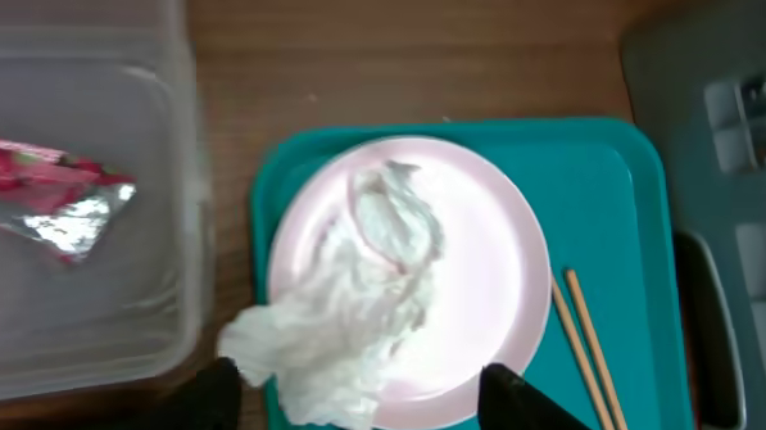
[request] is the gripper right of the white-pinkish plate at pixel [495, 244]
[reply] No.
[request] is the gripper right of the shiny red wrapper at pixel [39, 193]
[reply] Yes.
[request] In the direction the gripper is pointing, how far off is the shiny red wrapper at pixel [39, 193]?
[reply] 0.143 m.
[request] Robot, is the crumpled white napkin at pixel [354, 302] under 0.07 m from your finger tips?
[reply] No.
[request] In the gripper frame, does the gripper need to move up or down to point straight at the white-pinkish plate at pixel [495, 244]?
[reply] Down.
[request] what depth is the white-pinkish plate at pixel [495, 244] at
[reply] 0.291 m.
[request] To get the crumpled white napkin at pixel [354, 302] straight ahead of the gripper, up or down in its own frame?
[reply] Down.
